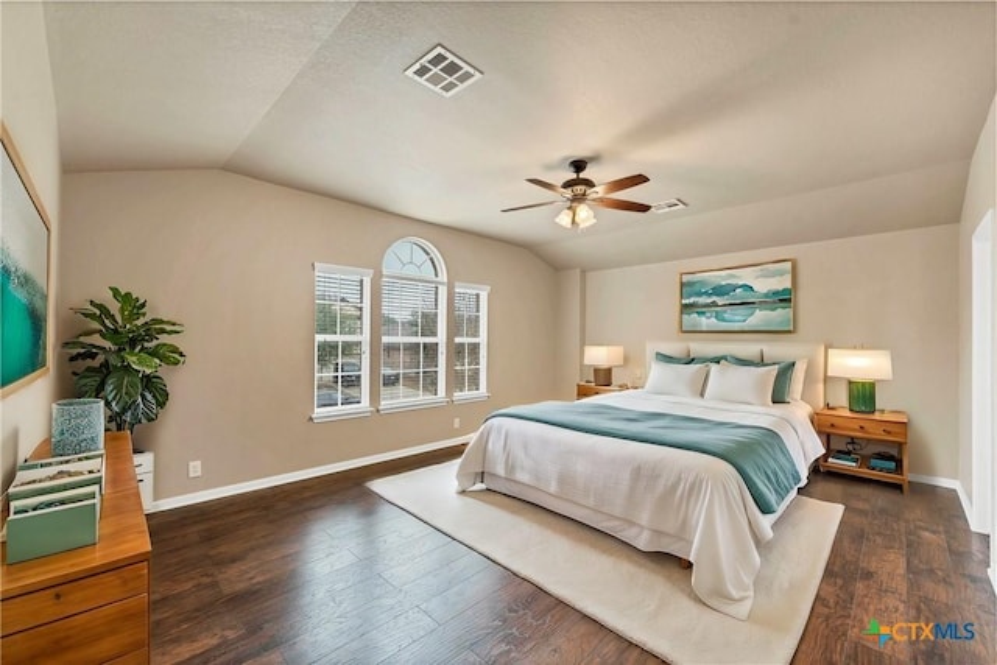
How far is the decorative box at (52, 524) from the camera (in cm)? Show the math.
Opposite edges: (5, 533), (99, 515)
Real size ≈ 25.7 cm
Size in the image = sqrt((99 - 5)^2 + (533 - 515)^2) = 96 px
Focal length ≈ 430 px
Depth = focal length * real size / size in the image = 430 * 25.7 / 96 = 115.1 cm
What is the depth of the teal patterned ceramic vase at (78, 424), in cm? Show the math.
Opposite edges: (78, 398), (78, 455)
Real size ≈ 24.8 cm
Size in the image = 455 - 398 = 57 px
Depth = focal length * real size / size in the image = 430 * 24.8 / 57 = 187.1 cm
